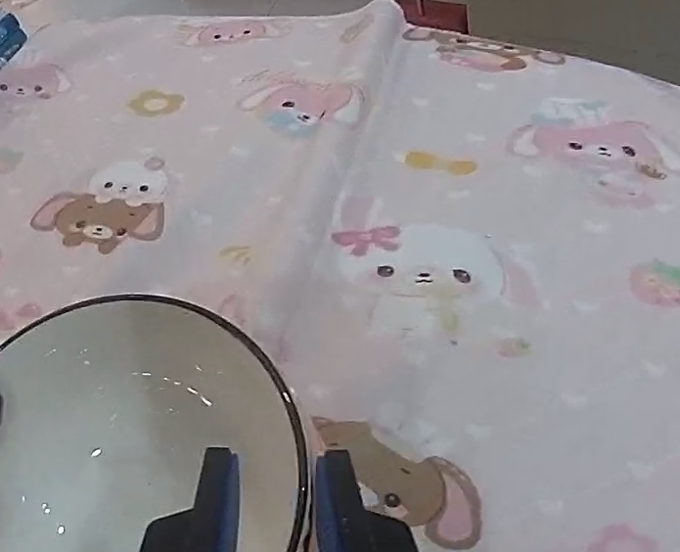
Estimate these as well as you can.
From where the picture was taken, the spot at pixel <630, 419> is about 21.0 centimeters away.
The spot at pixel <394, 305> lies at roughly 25.1 centimeters from the camera.
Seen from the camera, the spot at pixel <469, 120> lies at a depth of 30.3 centimeters.
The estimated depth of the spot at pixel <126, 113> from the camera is 35.1 centimeters.
